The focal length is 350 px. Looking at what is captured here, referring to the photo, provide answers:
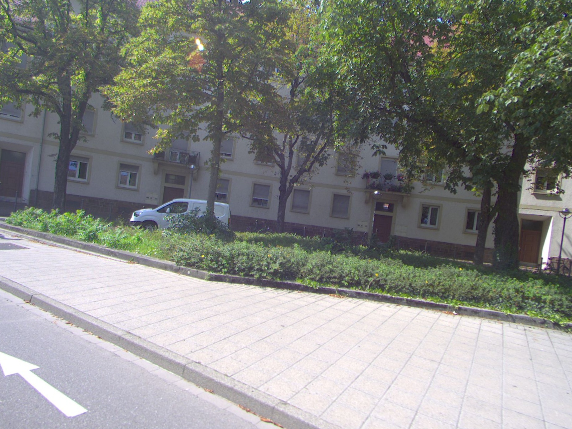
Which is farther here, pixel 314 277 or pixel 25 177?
pixel 25 177

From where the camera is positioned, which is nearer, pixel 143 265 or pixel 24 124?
pixel 143 265

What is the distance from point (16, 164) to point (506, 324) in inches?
1051

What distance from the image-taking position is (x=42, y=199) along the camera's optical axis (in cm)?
2236

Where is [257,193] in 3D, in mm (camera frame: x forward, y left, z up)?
(26312, 2099, 1473)

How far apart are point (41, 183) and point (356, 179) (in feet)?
68.0

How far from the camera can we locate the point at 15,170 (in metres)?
22.3

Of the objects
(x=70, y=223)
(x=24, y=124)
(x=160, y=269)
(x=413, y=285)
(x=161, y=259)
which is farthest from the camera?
(x=24, y=124)

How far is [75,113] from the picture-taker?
66.3 feet

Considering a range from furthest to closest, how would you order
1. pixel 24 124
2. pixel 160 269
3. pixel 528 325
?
pixel 24 124 > pixel 160 269 > pixel 528 325

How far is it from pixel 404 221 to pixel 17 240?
72.9ft

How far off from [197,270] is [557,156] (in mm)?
6986

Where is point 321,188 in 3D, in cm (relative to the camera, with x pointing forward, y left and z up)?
(2623, -266, 182)

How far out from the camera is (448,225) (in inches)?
963

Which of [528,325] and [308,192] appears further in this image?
[308,192]

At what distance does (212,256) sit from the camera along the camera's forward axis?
273 inches

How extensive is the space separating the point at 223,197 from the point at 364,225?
10506 millimetres

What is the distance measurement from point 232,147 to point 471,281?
70.8 feet

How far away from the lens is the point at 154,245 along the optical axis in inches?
378

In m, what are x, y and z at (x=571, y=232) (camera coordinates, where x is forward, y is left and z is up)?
(21.70, -17.85, -1.12)

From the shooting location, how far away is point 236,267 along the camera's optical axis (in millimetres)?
6795

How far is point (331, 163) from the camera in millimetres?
26125

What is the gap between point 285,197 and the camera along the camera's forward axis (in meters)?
22.6
